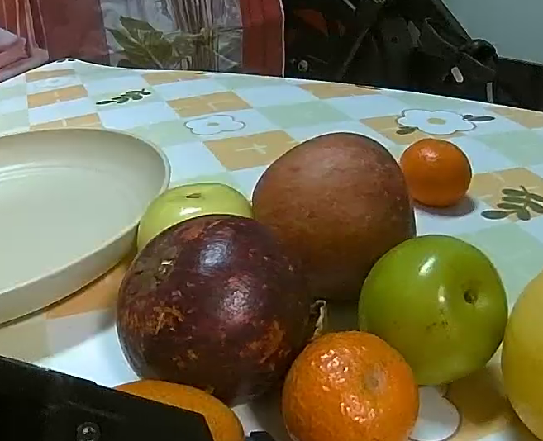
checking depth order, the spot at 157,51 or the spot at 297,280 nearer the camera?
the spot at 297,280
How far is it from the spot at 137,371 over to the spot at 157,51, in cm? No need to be exact.
approx. 100 centimetres
Give me the direct distance from the spot at 289,365 to the spot at 184,133. (Unit: cm) No need to be exact.
approx. 27 centimetres
Which is closer to the camera if you compare the spot at 264,211 and the spot at 534,225?
the spot at 264,211
How much further from the camera does the spot at 184,133 appear to be than the spot at 137,371, in cm? No need to be exact.
approx. 24 centimetres
